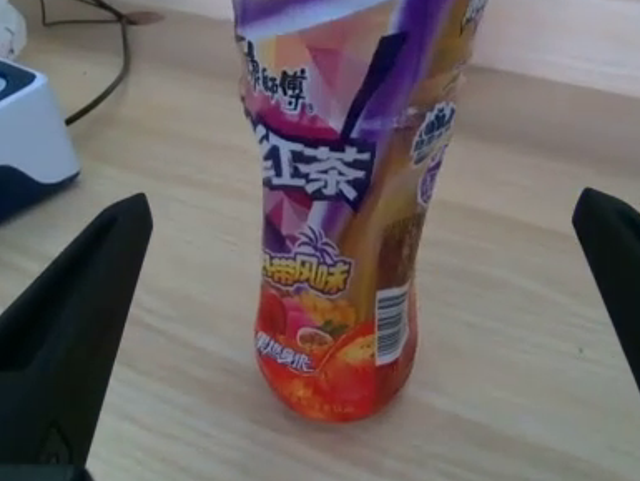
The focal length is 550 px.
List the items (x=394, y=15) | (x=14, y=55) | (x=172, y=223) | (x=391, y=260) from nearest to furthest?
(x=394, y=15) < (x=391, y=260) < (x=172, y=223) < (x=14, y=55)

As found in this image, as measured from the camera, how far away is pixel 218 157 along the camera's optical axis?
14.48 inches

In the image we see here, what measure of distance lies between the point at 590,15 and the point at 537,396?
0.283 metres

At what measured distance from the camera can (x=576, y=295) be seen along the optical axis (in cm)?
27.2

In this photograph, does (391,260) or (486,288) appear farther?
(486,288)

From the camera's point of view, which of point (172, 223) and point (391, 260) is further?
point (172, 223)

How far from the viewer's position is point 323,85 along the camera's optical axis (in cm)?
13.3

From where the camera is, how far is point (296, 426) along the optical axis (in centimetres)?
21.9

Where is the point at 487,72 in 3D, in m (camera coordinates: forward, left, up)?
(0.431, -0.134, 0.133)

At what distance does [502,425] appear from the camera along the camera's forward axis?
0.219m

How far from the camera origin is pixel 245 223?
1.025ft

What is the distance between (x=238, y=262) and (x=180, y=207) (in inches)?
2.43

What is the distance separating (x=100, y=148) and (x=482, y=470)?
311 mm

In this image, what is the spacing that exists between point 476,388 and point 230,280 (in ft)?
0.421

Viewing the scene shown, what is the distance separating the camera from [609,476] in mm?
203

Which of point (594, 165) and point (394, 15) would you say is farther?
point (594, 165)

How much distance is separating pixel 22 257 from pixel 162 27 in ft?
1.144

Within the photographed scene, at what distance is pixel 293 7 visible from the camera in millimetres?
123

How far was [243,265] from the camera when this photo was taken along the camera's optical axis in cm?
28.7

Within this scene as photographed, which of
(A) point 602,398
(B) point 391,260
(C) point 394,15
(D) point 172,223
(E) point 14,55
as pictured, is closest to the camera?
(C) point 394,15

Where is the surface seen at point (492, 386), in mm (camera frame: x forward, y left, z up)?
(233, -74, -62)

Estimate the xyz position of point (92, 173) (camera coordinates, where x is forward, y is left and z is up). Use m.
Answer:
(0.352, 0.146, 0.043)

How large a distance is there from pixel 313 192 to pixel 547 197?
0.229 meters
